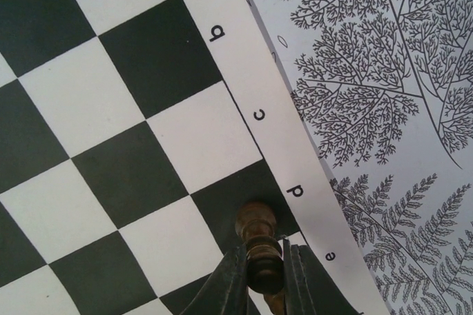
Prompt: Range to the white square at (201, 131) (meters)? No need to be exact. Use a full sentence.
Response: The white square at (201, 131) is at a depth of 0.13 meters.

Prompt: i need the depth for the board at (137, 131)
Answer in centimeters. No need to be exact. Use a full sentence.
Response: The camera is separated from the board at (137, 131) by 12 centimeters.

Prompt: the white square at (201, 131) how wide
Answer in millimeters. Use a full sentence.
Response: The white square at (201, 131) is approximately 36 millimeters in width.

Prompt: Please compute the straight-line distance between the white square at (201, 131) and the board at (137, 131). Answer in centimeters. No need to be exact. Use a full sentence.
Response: Measured in 3D, the distance from the white square at (201, 131) to the board at (137, 131) is 3 centimeters.

